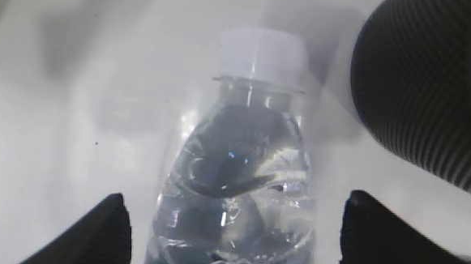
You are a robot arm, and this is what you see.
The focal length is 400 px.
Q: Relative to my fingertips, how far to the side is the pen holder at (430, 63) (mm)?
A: Right 45 mm
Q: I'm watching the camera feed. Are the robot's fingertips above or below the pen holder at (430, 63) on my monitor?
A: Below
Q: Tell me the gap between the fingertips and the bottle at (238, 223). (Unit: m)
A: 0.007 m
